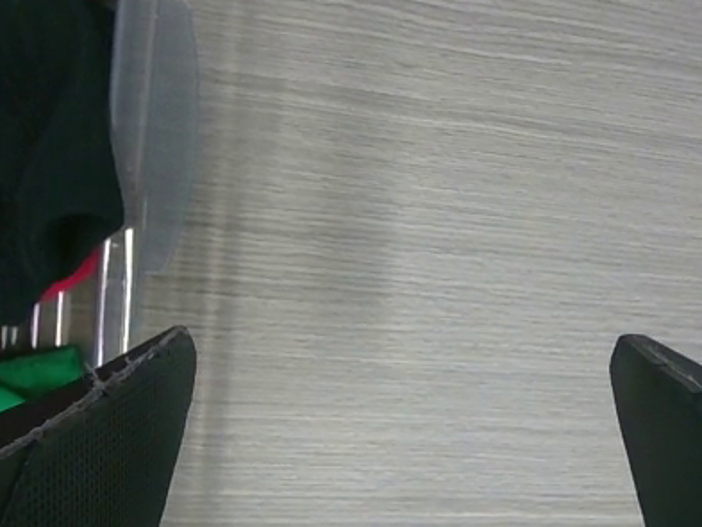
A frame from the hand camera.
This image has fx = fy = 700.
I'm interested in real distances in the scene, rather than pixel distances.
Kindly provide the distance between pixel (359,299) and pixel (459,211). Answer: 65 millimetres
Kindly provide the distance between pixel (667,336) and pixel (193,281). Answer: 243 millimetres
Kindly provide the distance between pixel (265,159) and pixel (352,468). Answer: 153 millimetres
How far is pixel (459,211) from where the picture was taken? Answer: 342 millimetres
